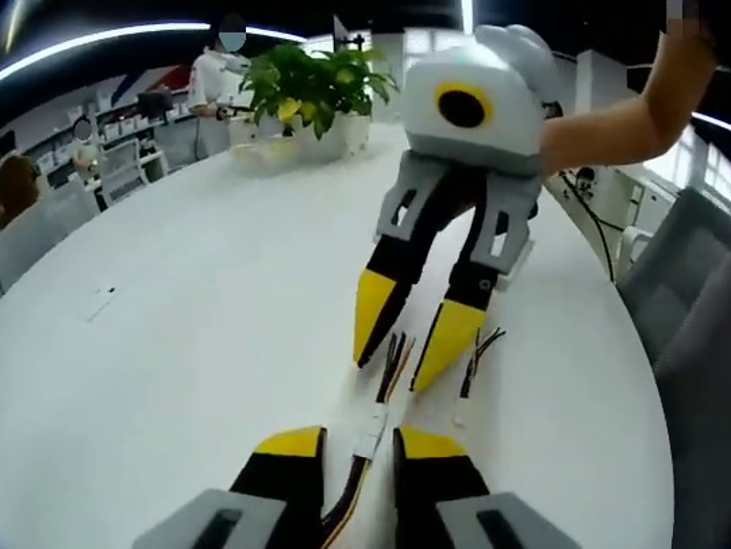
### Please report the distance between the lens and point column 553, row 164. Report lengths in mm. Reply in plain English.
The camera is separated from point column 553, row 164 by 181 mm.

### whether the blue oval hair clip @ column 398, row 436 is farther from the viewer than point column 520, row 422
I can't find the blue oval hair clip in this picture.

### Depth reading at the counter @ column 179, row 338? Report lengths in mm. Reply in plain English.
Relative to the camera, the counter @ column 179, row 338 sits at a depth of 197 mm.

